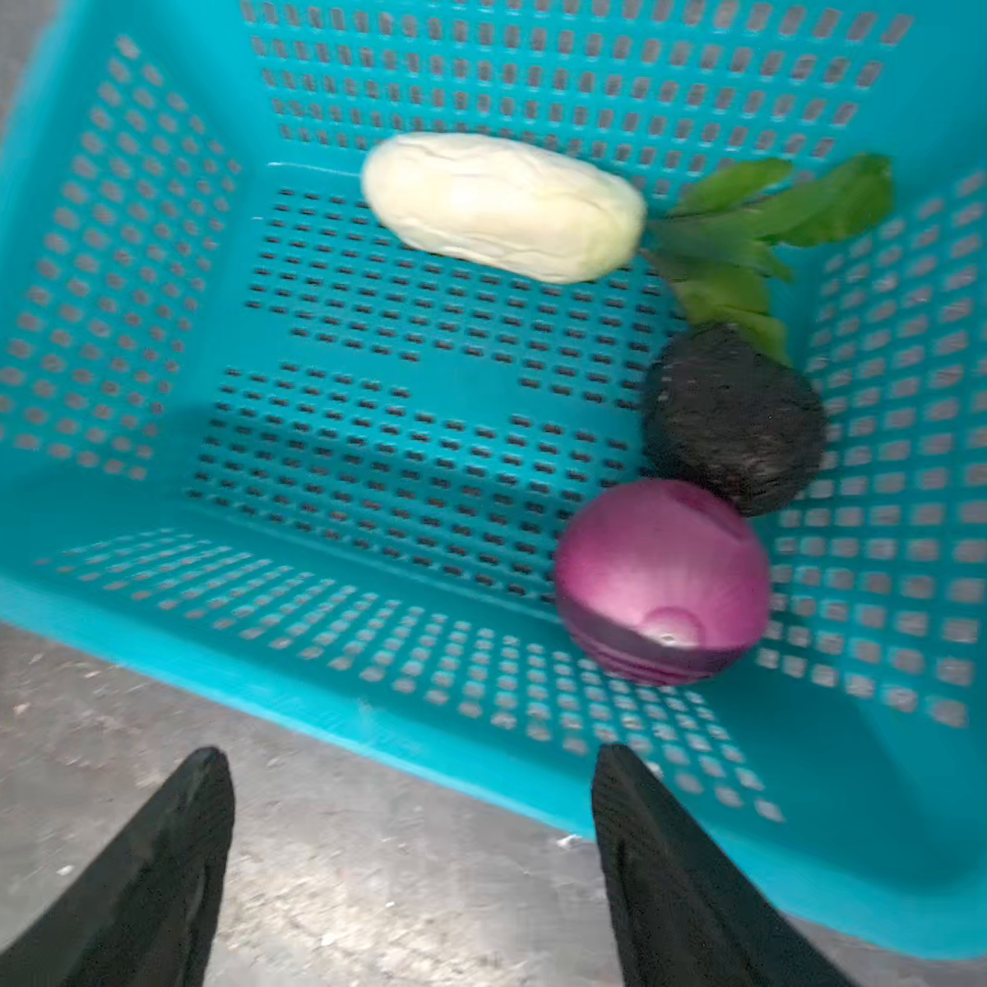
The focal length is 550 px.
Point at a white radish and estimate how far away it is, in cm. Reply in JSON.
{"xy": [503, 210], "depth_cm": 23.6}
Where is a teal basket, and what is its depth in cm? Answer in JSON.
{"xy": [234, 675], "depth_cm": 16.2}
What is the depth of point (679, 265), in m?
0.245
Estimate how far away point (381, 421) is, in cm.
27.4
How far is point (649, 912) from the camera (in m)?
0.077
